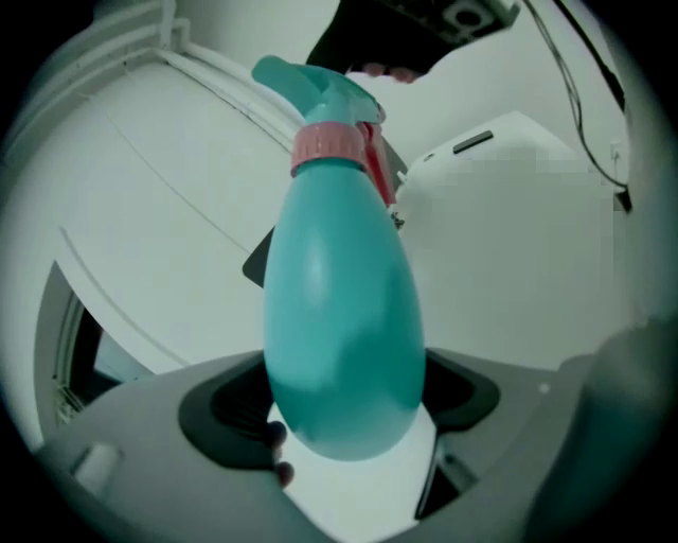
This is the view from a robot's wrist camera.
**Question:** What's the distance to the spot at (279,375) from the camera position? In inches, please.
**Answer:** 2.5 inches

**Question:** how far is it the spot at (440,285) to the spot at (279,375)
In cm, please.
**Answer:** 25.7 centimeters

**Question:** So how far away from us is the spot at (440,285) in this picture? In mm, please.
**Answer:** 235 millimeters

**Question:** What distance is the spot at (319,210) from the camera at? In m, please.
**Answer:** 0.066 meters

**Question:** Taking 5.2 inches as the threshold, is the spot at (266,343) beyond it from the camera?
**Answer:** no

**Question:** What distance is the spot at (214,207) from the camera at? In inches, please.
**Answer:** 18.7 inches

